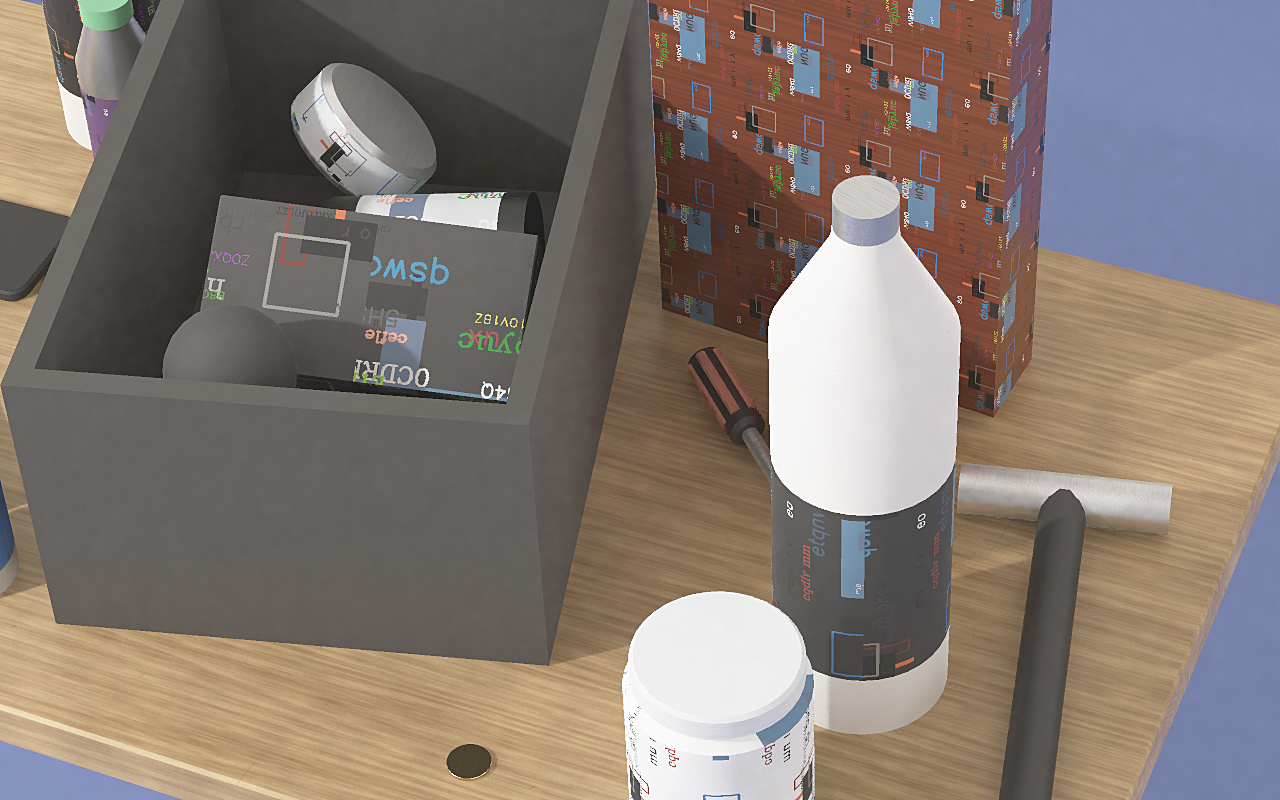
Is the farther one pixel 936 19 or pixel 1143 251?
pixel 1143 251

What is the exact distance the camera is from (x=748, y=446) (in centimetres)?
178.5

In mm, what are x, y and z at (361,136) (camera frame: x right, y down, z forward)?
(-154, -145, 1834)

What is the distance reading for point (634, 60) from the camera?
6.017ft

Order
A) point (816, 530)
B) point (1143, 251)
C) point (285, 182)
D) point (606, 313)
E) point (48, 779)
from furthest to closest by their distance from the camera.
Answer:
point (1143, 251)
point (48, 779)
point (285, 182)
point (606, 313)
point (816, 530)

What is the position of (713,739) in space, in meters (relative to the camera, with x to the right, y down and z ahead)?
(0.033, 0.154, 1.506)

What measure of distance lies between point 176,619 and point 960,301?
0.44m

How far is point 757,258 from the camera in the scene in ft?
5.97

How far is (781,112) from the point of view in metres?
1.74

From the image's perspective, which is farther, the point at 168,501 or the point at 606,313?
the point at 606,313

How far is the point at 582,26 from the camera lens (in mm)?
1870

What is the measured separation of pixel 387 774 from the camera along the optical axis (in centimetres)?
164.3

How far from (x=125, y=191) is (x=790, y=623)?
1.481 ft

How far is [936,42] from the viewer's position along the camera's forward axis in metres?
1.66

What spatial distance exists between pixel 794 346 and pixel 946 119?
236 mm

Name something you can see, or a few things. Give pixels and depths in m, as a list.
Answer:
- box [380,296]: 1.700 m
- jar [719,703]: 1.505 m

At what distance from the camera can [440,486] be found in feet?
5.29

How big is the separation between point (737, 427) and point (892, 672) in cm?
21.6
